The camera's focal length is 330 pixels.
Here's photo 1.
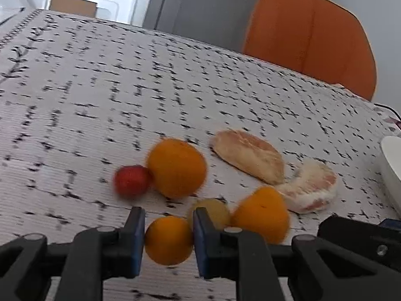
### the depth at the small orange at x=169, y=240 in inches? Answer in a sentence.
It's about 5.1 in away.

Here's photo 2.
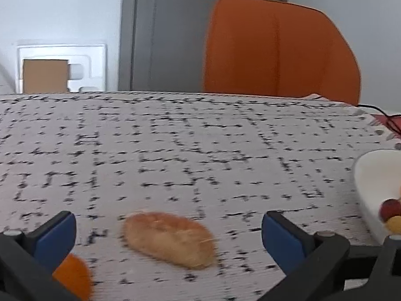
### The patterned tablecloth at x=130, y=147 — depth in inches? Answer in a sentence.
The camera is 13.8 in from the patterned tablecloth at x=130, y=147.

